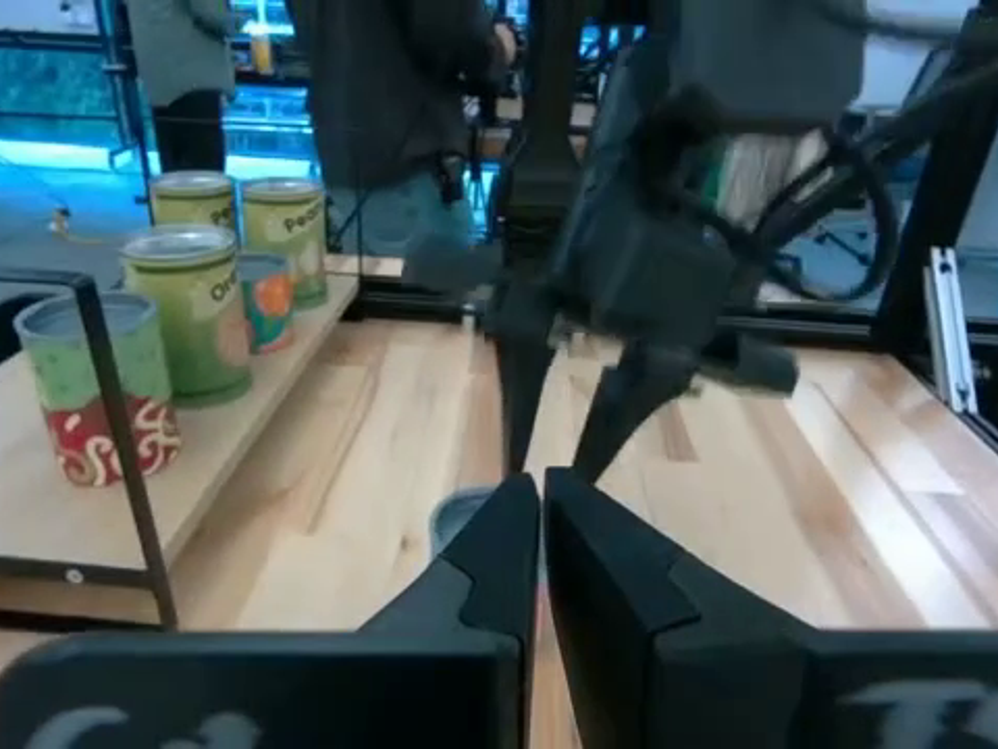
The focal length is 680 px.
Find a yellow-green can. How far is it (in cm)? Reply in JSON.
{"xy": [192, 196], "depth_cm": 49.5}
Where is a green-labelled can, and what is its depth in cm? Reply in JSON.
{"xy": [263, 269], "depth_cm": 48.4}
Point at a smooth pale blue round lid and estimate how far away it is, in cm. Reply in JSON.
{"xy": [48, 319], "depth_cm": 32.6}
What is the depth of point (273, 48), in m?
3.309
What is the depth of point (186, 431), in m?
0.395
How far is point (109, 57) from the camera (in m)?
3.456
